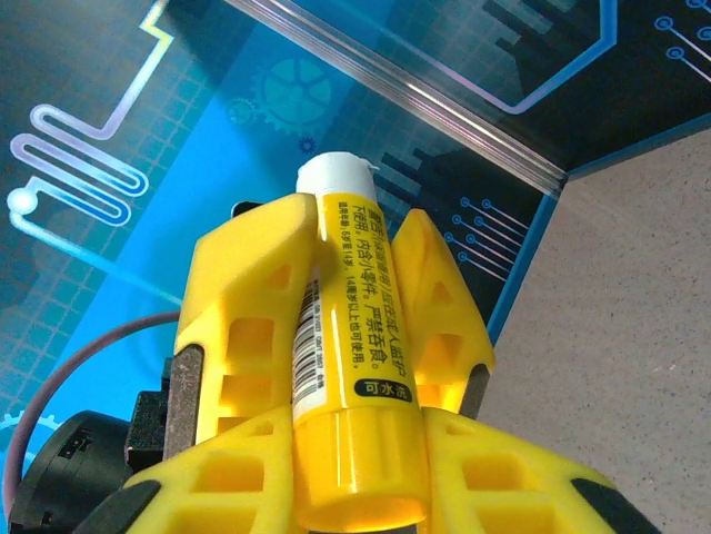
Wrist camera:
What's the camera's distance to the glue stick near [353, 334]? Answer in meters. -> 0.082
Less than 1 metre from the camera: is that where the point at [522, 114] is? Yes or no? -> Yes
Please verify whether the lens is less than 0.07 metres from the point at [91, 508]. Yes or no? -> No
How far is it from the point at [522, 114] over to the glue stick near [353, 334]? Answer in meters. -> 0.740
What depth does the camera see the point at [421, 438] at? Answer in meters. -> 0.075
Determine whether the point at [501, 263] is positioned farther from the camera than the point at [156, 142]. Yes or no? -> Yes
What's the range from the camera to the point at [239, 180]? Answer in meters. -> 0.716
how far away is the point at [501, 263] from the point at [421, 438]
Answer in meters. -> 0.772
